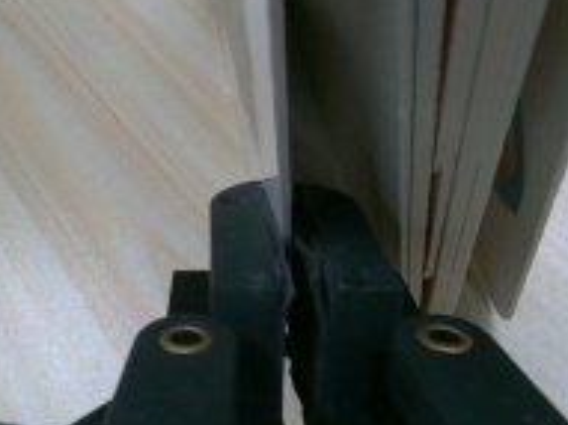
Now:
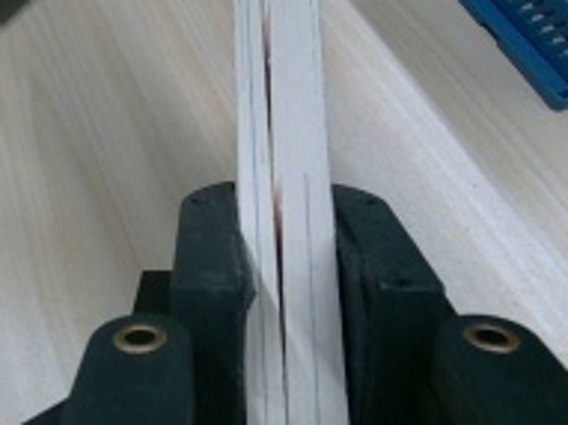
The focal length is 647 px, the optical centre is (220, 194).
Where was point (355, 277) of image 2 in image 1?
on the gripper
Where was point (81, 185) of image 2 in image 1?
[14, 45]
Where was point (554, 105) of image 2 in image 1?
out of view
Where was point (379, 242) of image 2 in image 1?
on the gripper
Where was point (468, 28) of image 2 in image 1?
out of view
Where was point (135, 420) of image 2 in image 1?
on the gripper
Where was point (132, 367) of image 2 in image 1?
on the gripper
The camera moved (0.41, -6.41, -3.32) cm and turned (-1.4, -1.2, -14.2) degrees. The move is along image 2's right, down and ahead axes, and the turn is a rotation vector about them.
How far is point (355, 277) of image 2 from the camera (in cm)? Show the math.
Same point in image 1: it moves with the camera, so can't triangulate
Depth by eye: about 8.3 cm
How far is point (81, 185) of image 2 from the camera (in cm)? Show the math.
Same point in image 1: (14, 45)
Lens distortion: small
Without the rotation = (14, 45) rotated by (1.4, 1.2, 14.2) degrees = (72, -15)
Shift in y = -15 - 185 = -200 px
Pixels from centre = -15 - 194 = -209 px
Depth = (focal length * move down - pixels from centre * move ahead) / shift = (647 * (-6.41) - (-209) * (-3.32)) / (-200) = (-4147.27 - 693.88) / (-200) = -4841.15 / (-200) = 24.2 cm
